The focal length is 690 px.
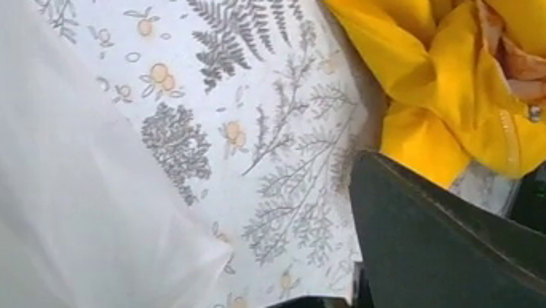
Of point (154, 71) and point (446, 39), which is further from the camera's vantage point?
point (446, 39)

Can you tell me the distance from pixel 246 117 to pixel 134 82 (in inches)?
3.33

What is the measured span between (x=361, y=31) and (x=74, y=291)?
26.5 centimetres

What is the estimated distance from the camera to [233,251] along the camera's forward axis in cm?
37.7

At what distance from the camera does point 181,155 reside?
0.35 meters

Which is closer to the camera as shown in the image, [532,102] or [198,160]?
[198,160]

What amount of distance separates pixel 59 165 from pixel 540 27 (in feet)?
1.09

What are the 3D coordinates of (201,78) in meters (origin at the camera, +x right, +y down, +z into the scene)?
(-0.039, -0.041, 0.368)

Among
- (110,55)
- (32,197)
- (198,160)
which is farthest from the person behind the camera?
(198,160)

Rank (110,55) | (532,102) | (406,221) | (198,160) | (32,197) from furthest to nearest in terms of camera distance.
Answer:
(532,102) > (198,160) > (110,55) > (32,197) > (406,221)

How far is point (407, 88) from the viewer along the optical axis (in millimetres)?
476

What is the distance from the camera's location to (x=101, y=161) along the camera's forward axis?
1.017 feet

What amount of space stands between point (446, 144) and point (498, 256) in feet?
1.39

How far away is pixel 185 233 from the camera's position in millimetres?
348

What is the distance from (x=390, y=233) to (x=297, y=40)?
0.32 metres

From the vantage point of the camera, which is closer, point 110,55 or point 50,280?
point 50,280

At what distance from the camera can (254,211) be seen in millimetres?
395

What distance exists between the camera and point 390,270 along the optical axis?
0.432 feet

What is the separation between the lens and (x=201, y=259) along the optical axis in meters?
0.35

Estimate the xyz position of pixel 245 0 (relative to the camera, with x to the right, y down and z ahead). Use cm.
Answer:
(-1.7, -9.1, 40.2)

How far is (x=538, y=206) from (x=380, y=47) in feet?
0.95

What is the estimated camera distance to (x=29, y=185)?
27.5cm

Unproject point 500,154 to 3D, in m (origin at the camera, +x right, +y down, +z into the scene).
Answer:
(0.167, -0.002, 0.546)
